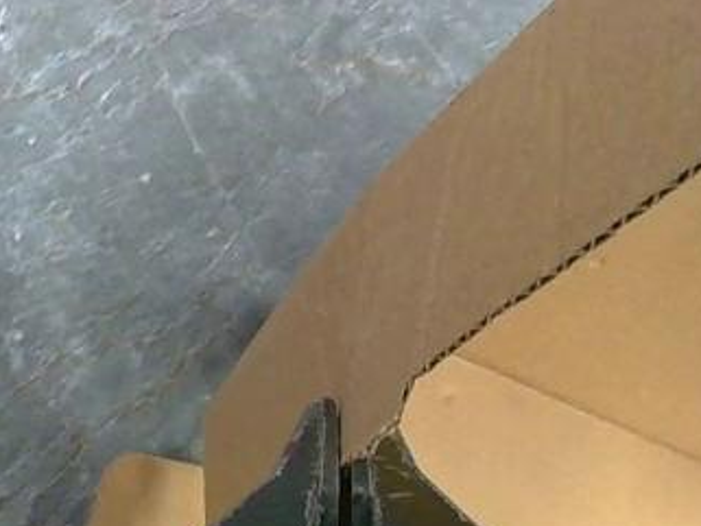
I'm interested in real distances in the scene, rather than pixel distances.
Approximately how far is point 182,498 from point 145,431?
21 mm

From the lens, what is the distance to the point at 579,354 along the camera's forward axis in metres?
0.22

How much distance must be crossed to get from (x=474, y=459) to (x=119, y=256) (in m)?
0.12

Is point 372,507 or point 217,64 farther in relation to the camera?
point 217,64

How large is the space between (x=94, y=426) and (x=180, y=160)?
3.48 inches

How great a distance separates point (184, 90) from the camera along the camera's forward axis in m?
0.28

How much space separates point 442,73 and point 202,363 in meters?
0.18

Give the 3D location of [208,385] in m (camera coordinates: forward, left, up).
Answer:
(0.247, 0.041, -0.035)

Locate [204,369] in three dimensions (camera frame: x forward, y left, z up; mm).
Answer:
(247, 42, -31)

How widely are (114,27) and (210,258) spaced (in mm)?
78

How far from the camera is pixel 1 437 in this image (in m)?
0.21

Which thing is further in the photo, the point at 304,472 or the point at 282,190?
the point at 282,190

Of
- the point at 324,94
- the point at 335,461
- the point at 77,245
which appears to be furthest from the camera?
the point at 324,94

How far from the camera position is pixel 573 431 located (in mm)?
243

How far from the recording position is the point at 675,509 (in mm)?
258

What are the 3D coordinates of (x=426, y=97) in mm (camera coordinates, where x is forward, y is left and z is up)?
(353, -31, 67)

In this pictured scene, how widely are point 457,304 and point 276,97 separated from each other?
0.696 feet

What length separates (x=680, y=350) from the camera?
215mm

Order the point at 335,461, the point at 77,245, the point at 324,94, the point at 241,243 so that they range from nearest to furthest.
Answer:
1. the point at 335,461
2. the point at 77,245
3. the point at 241,243
4. the point at 324,94

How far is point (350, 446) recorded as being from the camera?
12.4 cm

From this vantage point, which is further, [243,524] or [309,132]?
[309,132]

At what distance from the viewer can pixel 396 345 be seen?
11.6cm

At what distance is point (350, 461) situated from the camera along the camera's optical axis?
0.12m
